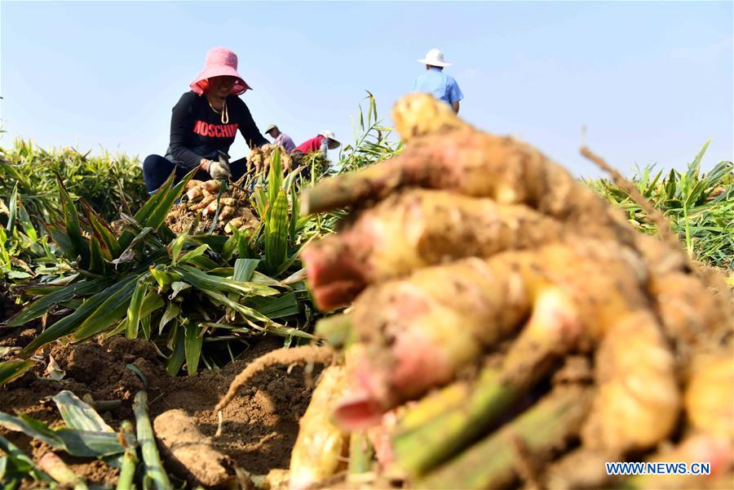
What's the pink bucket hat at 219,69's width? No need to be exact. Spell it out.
twenty-eight centimetres

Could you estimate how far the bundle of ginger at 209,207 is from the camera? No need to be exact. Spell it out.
three hundred forty-six centimetres

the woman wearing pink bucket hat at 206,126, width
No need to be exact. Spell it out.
fifty-three centimetres

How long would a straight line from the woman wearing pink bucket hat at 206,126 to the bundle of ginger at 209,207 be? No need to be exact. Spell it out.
ninety-five centimetres

